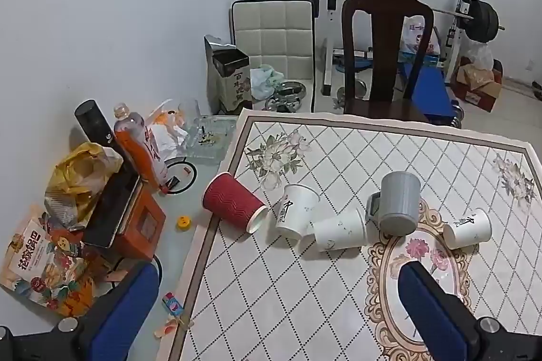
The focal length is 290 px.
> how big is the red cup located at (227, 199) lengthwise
0.128 metres end to end.
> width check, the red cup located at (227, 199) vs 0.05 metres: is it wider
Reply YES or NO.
YES
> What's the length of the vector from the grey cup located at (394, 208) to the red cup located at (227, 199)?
My estimate is 0.299 metres.
